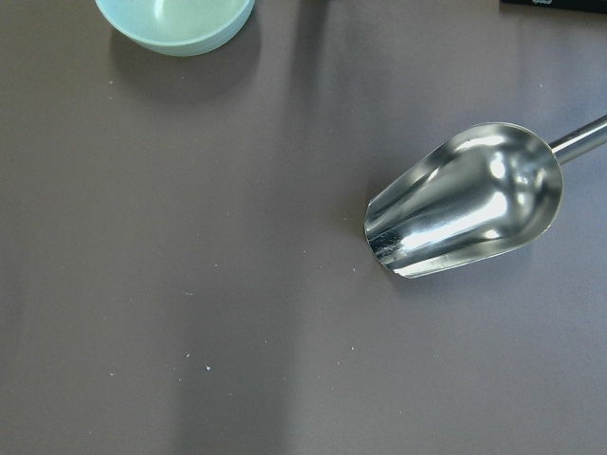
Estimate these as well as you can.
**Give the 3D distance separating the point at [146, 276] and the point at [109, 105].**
In the real scene, the point at [146, 276] and the point at [109, 105] are separated by 156 mm, point to point.

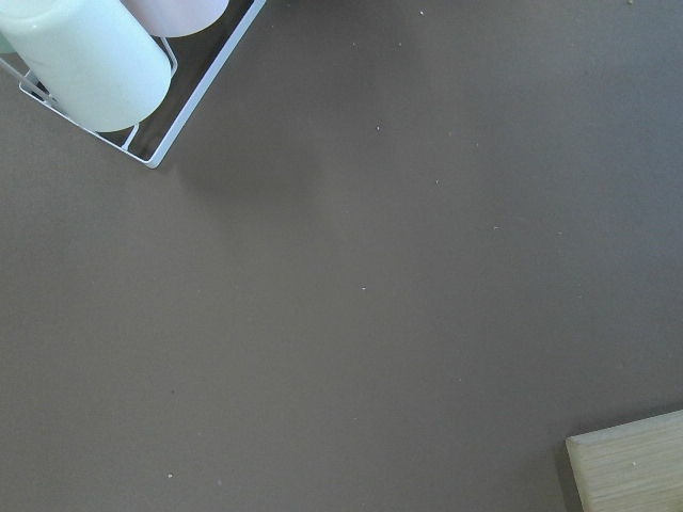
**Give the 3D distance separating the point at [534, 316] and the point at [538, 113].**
In the real scene, the point at [534, 316] and the point at [538, 113] are separated by 169 mm, point to point.

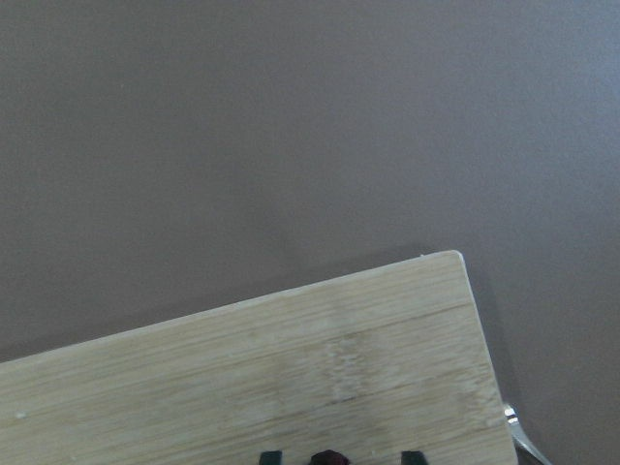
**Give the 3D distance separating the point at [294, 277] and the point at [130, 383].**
In the real scene, the point at [294, 277] and the point at [130, 383] are separated by 71 mm, point to point.

